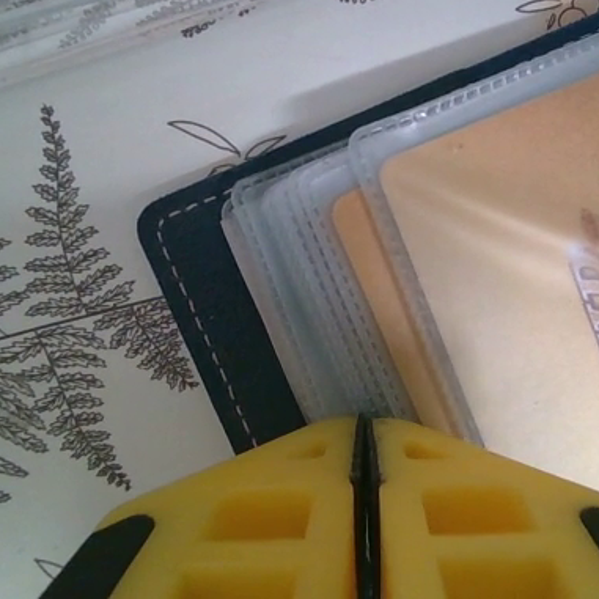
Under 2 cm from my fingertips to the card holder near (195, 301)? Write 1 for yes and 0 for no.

0

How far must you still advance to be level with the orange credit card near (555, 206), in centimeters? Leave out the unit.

1.4

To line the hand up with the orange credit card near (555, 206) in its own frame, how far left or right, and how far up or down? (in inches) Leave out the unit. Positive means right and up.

+1.1, +1.3

